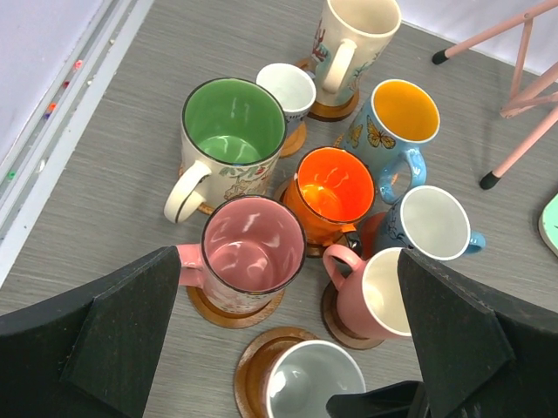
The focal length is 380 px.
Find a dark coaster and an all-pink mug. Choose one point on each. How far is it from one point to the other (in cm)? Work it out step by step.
Dark coaster: pixel (342, 334), depth ≈ 41.7 cm
All-pink mug: pixel (244, 261), depth ≈ 41.4 cm
Difference across the image ≈ 13.5 cm
Depth difference = 41.7 − 41.4 = 0.3 cm
Straight-line distance = √(difference across the image² + depth difference²) = √(13.5² + 0.3²) = 13.5 cm
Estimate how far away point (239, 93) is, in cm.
39.4
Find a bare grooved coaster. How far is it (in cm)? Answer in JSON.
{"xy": [270, 344], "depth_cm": 39.3}
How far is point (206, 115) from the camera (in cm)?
40.5
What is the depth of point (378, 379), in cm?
41.5
